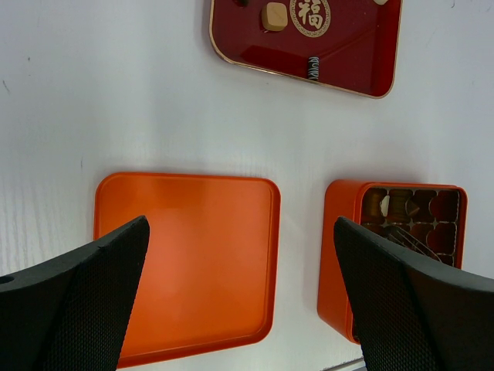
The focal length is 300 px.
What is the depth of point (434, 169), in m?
0.446
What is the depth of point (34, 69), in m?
0.248
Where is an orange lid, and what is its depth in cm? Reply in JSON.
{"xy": [204, 299], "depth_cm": 32.0}
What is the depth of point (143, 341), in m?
0.297
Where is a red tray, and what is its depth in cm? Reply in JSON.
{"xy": [356, 50], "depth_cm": 37.3}
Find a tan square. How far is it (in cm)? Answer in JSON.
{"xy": [275, 15], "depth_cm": 31.5}
